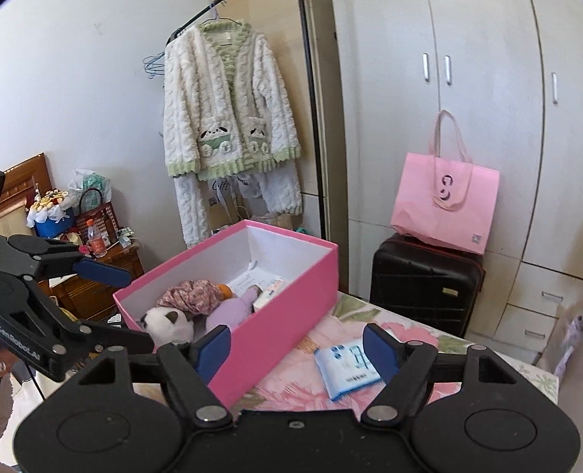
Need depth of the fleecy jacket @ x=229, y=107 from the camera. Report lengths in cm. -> 101.4 cm, roughly.
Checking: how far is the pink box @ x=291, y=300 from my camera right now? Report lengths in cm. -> The depth is 36.1 cm.
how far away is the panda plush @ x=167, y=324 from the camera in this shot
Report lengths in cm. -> Its depth is about 36.8 cm.
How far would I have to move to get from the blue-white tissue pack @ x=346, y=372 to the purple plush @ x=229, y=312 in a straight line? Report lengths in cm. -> Approximately 18.8 cm.
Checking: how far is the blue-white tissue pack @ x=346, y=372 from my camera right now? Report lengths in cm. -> 32.5 cm.
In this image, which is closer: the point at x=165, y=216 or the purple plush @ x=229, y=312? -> The nearer one is the purple plush @ x=229, y=312.
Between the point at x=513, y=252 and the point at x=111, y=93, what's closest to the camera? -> Looks like the point at x=513, y=252.
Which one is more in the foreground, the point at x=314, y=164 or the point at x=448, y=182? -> It looks like the point at x=448, y=182 is nearer.
